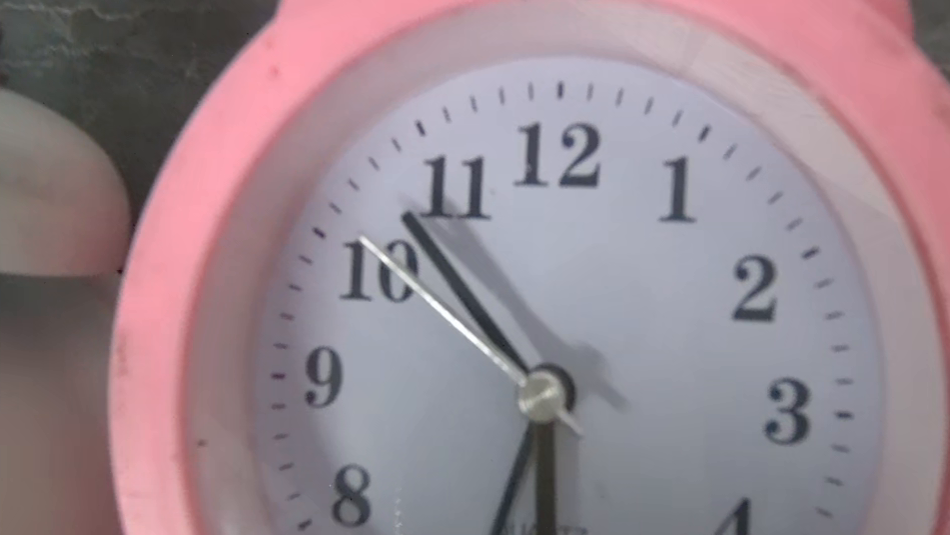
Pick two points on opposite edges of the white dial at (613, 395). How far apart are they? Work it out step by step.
Real size ≈ 7.6 cm
Endpoints: (256, 402), (882, 390)
Size in pixels = √((882 − 256)² + (402 − 390)²) = 626 px
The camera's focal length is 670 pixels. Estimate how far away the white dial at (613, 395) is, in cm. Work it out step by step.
Depth = focal length × real size / size in pixels = 670 × 7.6 / 626 = 8.1 cm
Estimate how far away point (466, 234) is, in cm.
8.5
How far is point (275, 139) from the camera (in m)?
0.078
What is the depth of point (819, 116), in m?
0.073
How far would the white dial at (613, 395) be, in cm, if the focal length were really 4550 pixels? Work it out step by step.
Depth = focal length × real size / size in pixels = 4550 × 7.6 / 626 = 55.2 cm
